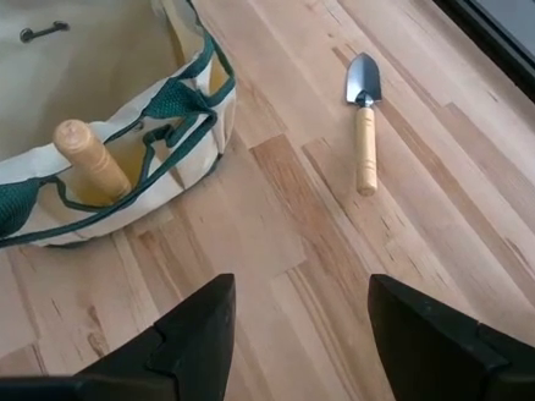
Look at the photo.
Query: Could a small rightward step, from the camera's view, help line the gripper up with the wooden tool handle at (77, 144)?
Result: no
Query: With sorted(objs, key=lambda o: o.x), would the wooden tool handle appear after or before a detection at the image's centre column?
Result: before
Query: If an object at the centre and the bag at (4, 66) were listed from right to left, would the bag at (4, 66) be listed before or after the centre object?
Result: after
